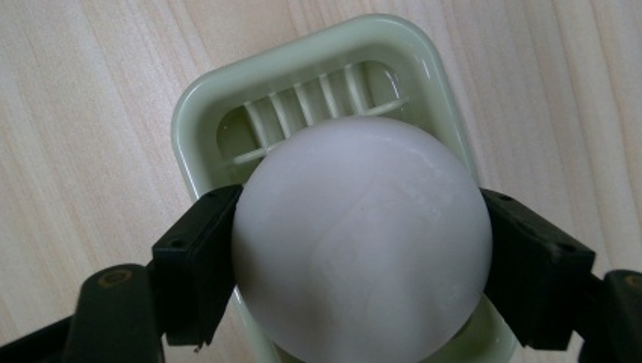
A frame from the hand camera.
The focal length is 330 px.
| more distant: pixel (299, 191) or the pale green slotted dish seen at (303, 58) | pale green slotted dish seen at (303, 58) |
| viewer distance to pixel (318, 230) (centimeters) | 7.0 |
| pixel (255, 300) range from camera (centimeters) | 7.7 |
| z offset pixel (31, 206) from pixel (227, 108) (centimeters) | 3.3 |
| range to pixel (571, 250) (centimeters) | 6.4 |
